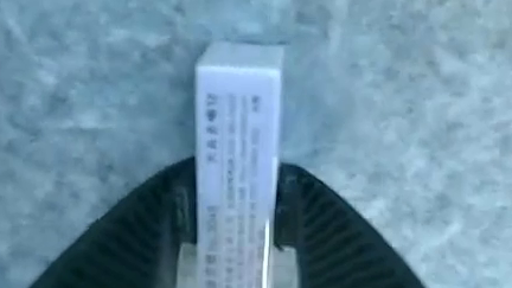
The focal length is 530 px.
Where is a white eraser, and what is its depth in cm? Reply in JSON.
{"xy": [238, 98], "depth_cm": 9.8}
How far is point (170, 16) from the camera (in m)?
0.11
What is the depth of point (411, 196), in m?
0.12
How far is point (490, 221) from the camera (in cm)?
12.4
